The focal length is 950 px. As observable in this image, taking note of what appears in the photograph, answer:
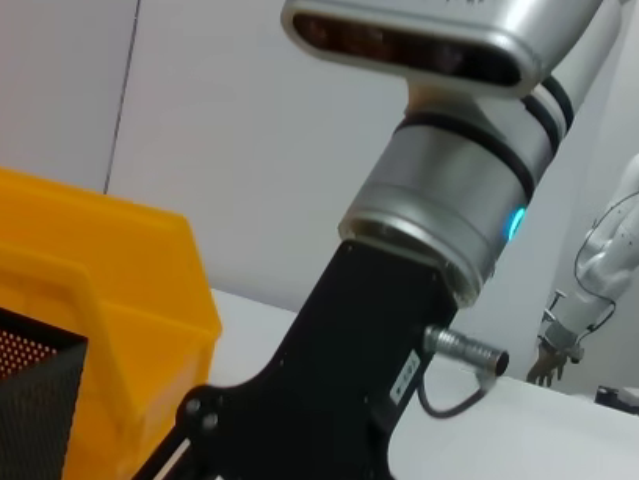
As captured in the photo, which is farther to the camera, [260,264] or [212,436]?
[260,264]

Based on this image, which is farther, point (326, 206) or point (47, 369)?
point (326, 206)

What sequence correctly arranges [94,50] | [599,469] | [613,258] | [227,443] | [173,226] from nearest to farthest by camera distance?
[227,443] < [173,226] < [599,469] < [94,50] < [613,258]

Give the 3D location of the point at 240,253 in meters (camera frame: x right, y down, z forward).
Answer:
(-0.070, 0.012, 0.844)

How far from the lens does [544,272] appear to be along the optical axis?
0.80 metres

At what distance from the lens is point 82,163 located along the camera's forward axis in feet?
2.64

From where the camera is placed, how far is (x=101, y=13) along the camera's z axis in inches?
30.04

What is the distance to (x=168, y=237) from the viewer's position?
542mm

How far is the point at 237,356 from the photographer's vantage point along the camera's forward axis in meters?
0.69

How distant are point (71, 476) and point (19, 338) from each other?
10.0cm

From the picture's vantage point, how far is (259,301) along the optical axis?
2.779ft

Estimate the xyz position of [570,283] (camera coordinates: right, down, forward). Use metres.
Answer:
(0.538, 0.092, 2.047)

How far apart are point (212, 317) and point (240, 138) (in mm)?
305

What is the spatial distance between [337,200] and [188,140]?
0.461ft

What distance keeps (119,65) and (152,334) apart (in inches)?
13.59

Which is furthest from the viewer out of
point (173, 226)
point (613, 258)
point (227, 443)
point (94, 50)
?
point (613, 258)

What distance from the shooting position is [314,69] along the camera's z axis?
0.80m

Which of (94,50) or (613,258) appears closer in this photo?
(94,50)

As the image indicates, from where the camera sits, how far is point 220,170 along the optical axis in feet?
2.73

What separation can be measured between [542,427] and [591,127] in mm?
249

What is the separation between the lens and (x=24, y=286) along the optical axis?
0.42m

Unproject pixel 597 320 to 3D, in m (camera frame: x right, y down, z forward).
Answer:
(0.573, 0.167, 1.974)

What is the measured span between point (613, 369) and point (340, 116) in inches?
77.03
